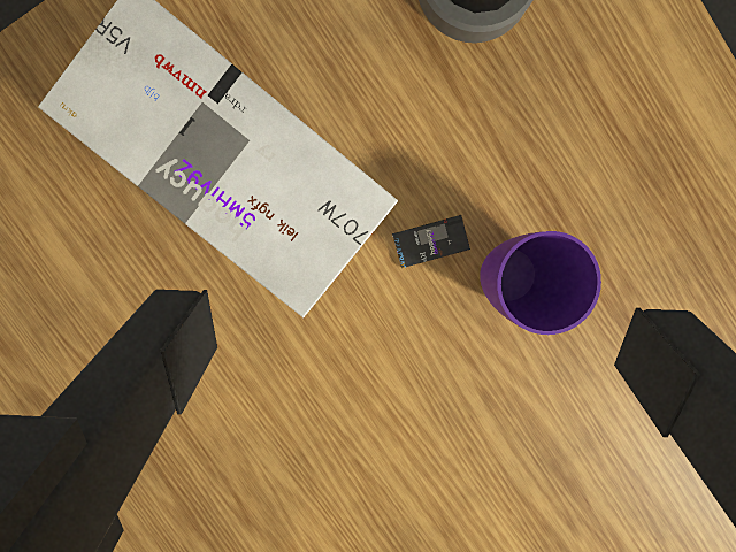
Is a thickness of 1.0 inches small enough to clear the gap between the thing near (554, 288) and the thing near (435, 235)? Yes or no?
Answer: No.
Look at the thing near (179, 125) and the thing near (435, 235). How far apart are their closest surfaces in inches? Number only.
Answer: 0.5
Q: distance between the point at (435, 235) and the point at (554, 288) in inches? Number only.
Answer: 3.8
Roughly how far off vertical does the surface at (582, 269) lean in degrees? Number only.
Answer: 2
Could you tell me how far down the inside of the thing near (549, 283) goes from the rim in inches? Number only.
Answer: 3.0
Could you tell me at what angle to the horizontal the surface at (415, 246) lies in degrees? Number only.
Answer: 0
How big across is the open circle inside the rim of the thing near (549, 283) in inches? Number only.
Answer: 2.4
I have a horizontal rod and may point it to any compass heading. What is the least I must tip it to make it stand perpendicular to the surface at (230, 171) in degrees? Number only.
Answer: 90
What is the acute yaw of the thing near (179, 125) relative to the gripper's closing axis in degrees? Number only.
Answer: 37
